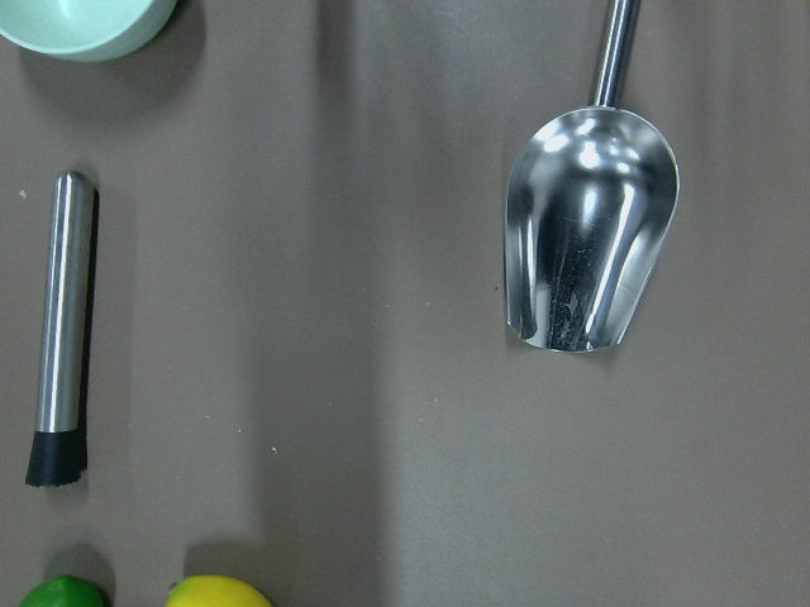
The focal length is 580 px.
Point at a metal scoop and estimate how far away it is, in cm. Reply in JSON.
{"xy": [591, 199], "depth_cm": 34.6}
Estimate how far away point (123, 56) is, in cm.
40.1
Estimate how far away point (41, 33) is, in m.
0.373
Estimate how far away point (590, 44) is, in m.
0.375
